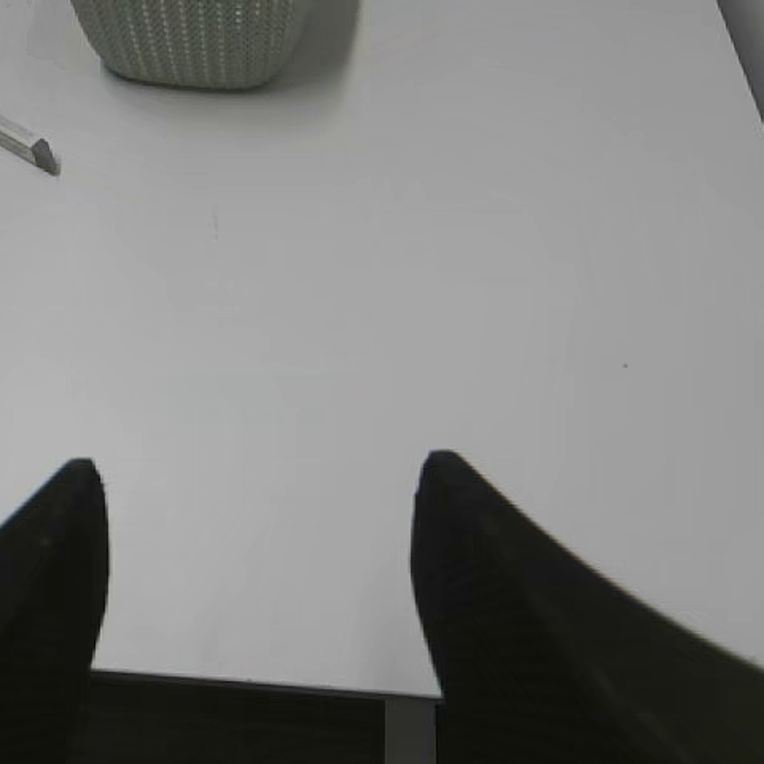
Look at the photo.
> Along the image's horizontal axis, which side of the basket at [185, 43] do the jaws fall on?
Right.
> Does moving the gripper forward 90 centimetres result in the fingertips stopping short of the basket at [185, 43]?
No.
